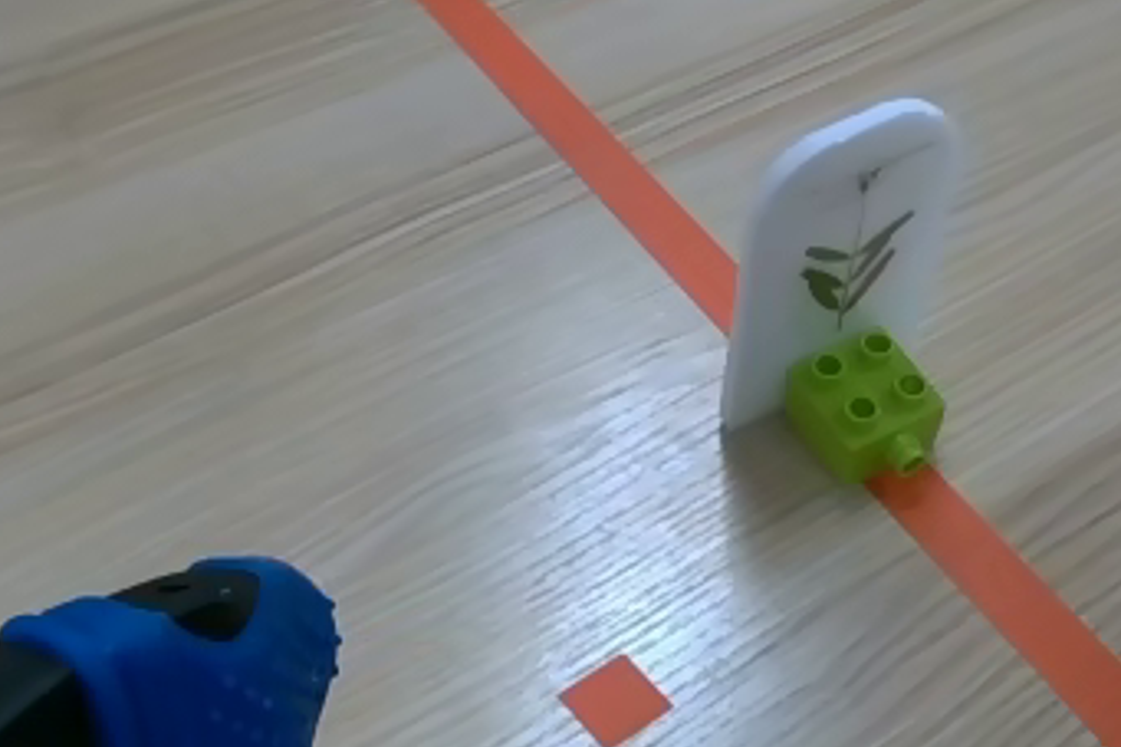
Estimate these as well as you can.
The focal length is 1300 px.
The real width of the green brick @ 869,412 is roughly three centimetres.
